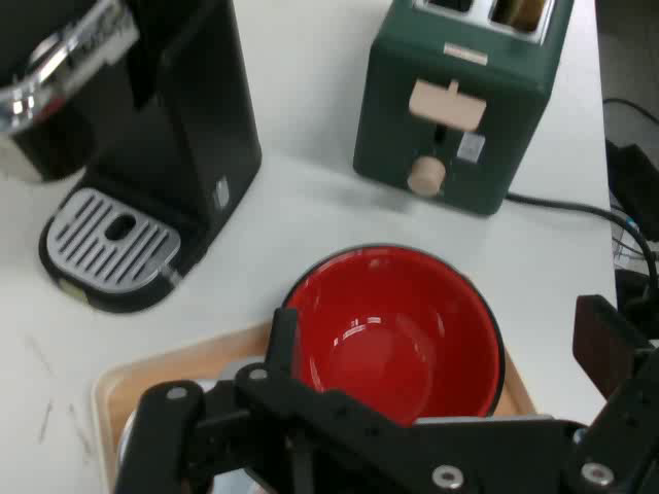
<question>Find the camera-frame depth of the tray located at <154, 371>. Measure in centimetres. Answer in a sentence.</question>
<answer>In this image, the depth of the tray located at <154, 371> is roughly 46.4 cm.</answer>
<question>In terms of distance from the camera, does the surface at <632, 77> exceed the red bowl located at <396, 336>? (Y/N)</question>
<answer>Y.</answer>
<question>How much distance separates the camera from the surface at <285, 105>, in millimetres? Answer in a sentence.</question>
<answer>The surface at <285, 105> sits 602 mm from the camera.</answer>
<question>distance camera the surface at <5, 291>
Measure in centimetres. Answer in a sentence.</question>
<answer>The surface at <5, 291> sits 49.3 cm from the camera.</answer>
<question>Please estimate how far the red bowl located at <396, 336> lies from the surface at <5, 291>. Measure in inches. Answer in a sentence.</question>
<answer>Going straight from the red bowl located at <396, 336> to the surface at <5, 291> covers 12.1 in.</answer>
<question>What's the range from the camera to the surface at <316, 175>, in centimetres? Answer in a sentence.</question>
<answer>The distance from the camera to the surface at <316, 175> is 56.3 cm.</answer>
